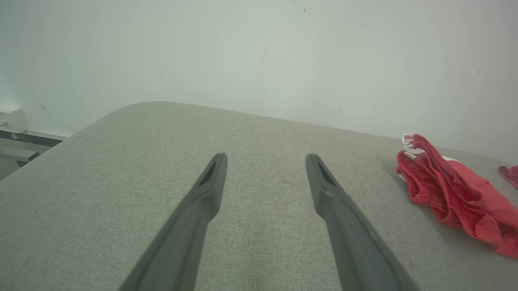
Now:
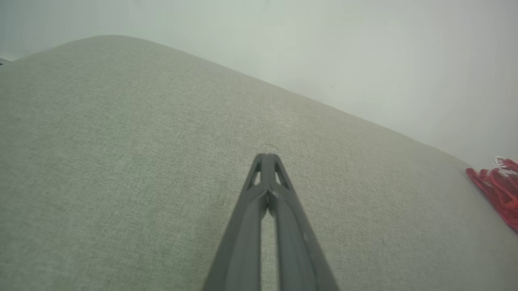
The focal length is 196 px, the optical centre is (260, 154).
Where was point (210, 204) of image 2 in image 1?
[238, 247]
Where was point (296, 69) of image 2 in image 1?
[301, 99]
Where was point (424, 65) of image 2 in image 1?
[427, 71]
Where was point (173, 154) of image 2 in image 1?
hidden
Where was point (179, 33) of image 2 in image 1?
[193, 89]
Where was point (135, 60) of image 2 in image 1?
[160, 123]
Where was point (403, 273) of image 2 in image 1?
out of view
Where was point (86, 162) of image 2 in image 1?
[131, 223]
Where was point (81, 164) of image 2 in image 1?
[127, 225]
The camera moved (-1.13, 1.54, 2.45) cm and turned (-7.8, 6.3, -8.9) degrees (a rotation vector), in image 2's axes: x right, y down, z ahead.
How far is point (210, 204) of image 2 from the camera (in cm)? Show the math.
Same point in image 1: (238, 247)
Lens distortion: small
With the camera's turn undone = (238, 247) rotated by (7.8, -6.3, 8.9) degrees = (206, 212)
Parallax in y = 212 - 204 = 8 px, too small to triangulate
Depth ≈ 17.4 cm
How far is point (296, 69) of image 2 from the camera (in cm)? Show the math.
Same point in image 1: (301, 99)
Lens distortion: small
With the camera's turn undone = (301, 99) rotated by (7.8, -6.3, 8.9) degrees = (291, 76)
Parallax in y = 76 - 69 = 7 px, too small to triangulate
Depth ≈ 59.2 cm
